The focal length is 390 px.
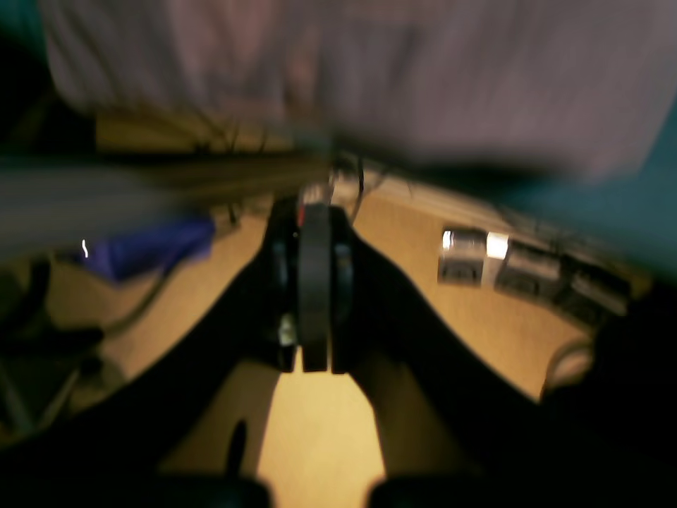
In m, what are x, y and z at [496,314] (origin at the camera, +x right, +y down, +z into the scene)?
(0.357, 0.138, 0.895)

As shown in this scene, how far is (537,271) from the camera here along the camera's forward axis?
83.0cm

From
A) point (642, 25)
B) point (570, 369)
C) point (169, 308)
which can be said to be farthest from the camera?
point (169, 308)

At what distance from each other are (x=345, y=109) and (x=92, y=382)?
5.107 ft

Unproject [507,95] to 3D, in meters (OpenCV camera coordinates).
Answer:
(0.053, -0.049, 0.123)

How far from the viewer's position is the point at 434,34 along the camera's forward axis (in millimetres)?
123

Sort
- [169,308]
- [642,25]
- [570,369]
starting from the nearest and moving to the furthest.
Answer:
[642,25]
[570,369]
[169,308]

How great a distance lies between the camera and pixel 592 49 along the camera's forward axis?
0.114m

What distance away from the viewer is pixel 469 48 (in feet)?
0.400

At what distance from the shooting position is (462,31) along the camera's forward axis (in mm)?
121

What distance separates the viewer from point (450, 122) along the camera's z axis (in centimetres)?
12.9

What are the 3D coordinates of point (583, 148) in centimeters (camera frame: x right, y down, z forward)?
(7.6, -3.3, 12.2)

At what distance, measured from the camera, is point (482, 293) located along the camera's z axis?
0.890 meters

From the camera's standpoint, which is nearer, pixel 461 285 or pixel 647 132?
pixel 647 132

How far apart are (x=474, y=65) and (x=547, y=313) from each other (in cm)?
87.2

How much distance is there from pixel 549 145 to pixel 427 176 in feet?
0.129

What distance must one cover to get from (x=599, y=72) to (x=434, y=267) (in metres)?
0.805

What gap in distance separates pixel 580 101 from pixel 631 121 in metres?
0.016

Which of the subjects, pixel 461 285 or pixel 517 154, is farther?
pixel 461 285

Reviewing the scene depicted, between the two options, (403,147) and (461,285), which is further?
(461,285)

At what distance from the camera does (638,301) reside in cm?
79.0

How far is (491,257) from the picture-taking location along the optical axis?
843 mm

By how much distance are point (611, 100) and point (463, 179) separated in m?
0.046
